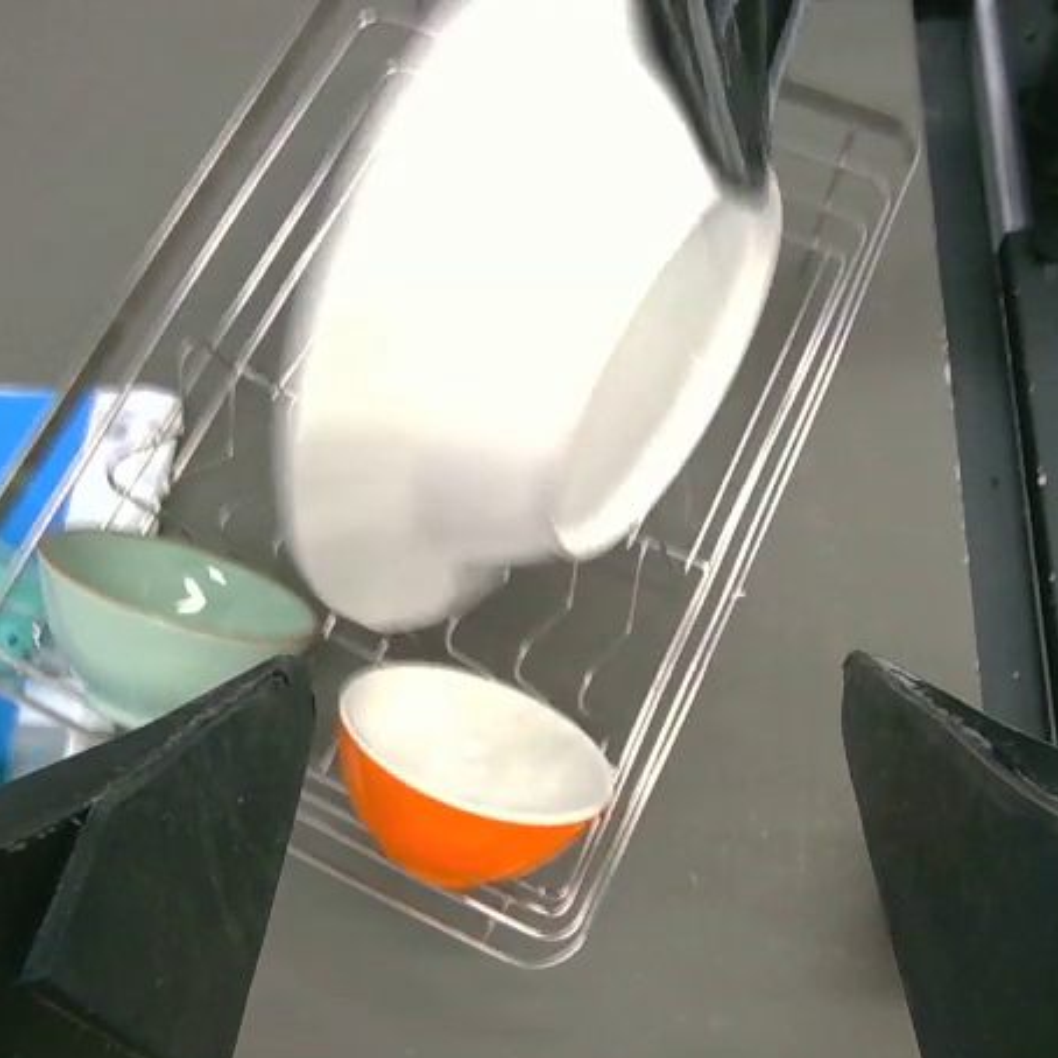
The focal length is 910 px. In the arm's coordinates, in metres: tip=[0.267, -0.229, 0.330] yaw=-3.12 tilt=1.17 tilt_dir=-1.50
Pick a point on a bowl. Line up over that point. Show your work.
Bowl: at (474, 751)
Where the gripper would land: (645, 787)
Offset right in the picture ≈ -0.072 m
Offset up in the picture ≈ 0.013 m
Picture right, in the arm's axes = (cos(yaw), sin(yaw)) = (cos(-3.12), sin(-3.12)) = (-1.000, -0.022)
Picture up, in the arm's axes = (-sin(yaw), cos(yaw)) = (0.022, -1.000)
Move = offset right * picture right + offset up * picture up = -0.072 * (-1.000, -0.022) + 0.013 * (0.022, -1.000) = (0.072, -0.011) m
New position = tip + move = (0.267, -0.229) + (0.072, -0.011) = (0.339, -0.240) m
Length of the move = sqrt(0.072^2 + (-0.011)^2) = 0.073 m
Lined up to begin with (within 0.02 m)? 0.073 >= 0.02, so no
